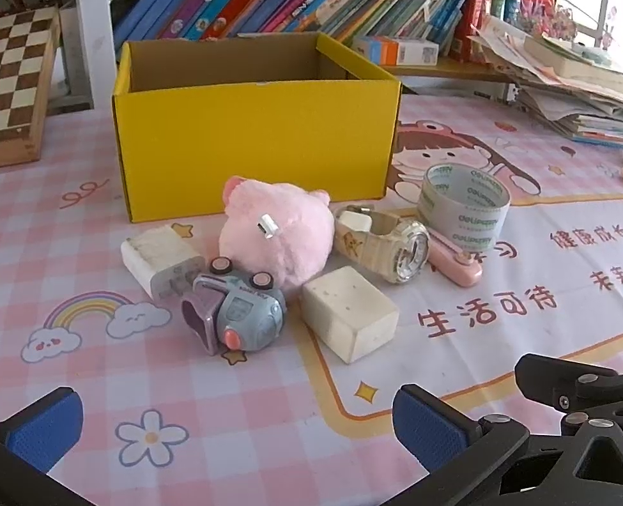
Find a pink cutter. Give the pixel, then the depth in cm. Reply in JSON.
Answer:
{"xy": [455, 265], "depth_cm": 35.7}

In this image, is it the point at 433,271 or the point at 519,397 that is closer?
the point at 519,397

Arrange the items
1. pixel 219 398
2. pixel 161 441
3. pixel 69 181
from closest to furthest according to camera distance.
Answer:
pixel 161 441 → pixel 219 398 → pixel 69 181

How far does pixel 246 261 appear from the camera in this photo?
28.9cm

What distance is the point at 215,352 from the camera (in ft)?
0.924

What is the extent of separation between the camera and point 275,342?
298mm

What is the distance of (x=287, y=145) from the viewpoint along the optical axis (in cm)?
38.6

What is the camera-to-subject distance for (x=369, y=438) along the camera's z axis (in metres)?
0.247

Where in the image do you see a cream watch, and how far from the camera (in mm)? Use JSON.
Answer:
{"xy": [386, 243], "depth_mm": 328}

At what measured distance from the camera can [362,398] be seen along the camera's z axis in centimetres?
26.8

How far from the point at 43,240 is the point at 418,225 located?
0.998 ft

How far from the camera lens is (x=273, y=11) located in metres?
0.684

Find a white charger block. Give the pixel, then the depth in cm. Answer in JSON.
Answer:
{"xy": [161, 258], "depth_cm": 31.2}

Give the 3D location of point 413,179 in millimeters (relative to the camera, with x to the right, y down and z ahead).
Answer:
(108, -78, 493)

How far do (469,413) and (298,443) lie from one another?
0.347 ft

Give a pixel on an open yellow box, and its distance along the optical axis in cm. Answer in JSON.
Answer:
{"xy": [258, 140], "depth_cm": 37.6}

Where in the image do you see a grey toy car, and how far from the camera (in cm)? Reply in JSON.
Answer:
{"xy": [234, 313], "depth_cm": 26.8}

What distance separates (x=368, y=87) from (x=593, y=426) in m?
0.340

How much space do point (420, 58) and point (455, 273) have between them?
523 millimetres

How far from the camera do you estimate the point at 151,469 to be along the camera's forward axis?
0.711ft

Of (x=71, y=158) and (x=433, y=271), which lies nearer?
(x=433, y=271)

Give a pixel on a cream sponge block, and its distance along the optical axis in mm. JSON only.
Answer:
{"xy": [349, 313], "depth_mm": 285}

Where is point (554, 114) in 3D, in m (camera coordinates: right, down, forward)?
(0.387, -0.216, 0.658)
